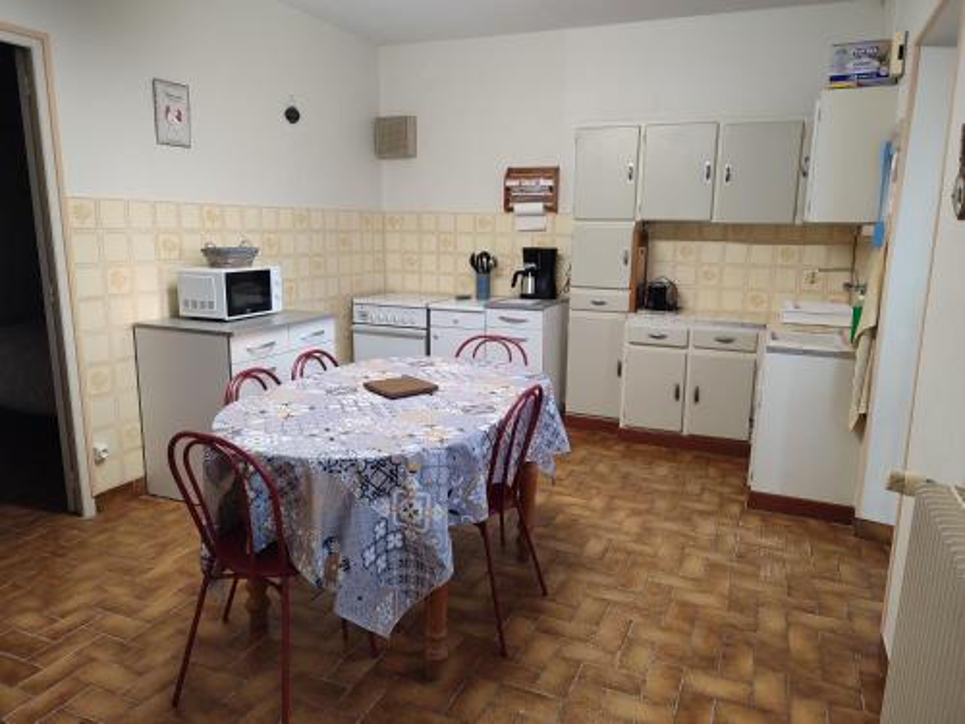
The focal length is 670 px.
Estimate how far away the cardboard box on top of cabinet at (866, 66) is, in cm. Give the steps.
Edge pixels: (827, 77), (896, 77)
Real size ≈ 32.3 cm
Size in pixels = 896 − 827 = 69 px
Distance from the camera = focal length × real size / size in pixels = 670 × 32.3 / 69 = 313.6 cm
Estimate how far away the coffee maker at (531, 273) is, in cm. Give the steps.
Edge pixels: (534, 247), (534, 299)
Real size ≈ 36.4 cm
Size in pixels = 299 − 247 = 52 px
Distance from the camera = focal length × real size / size in pixels = 670 × 36.4 / 52 = 469.0 cm
